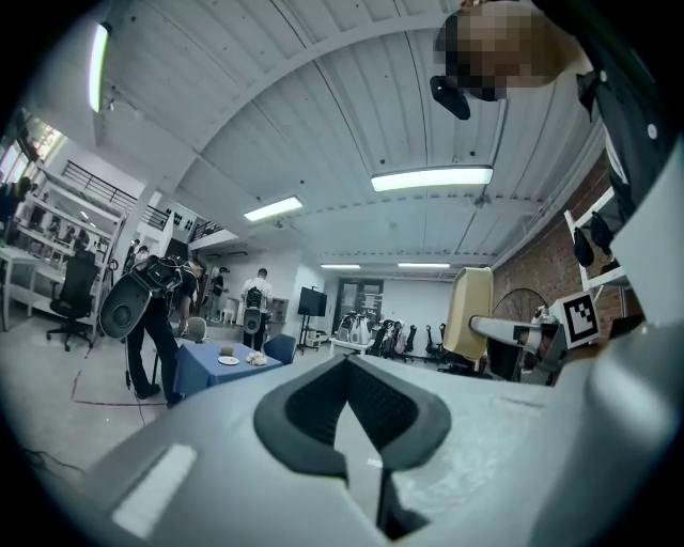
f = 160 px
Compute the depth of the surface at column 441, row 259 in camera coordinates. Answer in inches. 141.0 inches
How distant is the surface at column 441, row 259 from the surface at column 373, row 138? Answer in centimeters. 322.7 centimeters
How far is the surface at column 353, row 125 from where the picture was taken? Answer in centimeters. 123.4 centimeters
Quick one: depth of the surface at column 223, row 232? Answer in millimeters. 4288 millimeters
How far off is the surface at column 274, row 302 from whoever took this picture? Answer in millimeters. 4050 millimeters
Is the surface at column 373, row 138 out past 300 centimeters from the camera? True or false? false
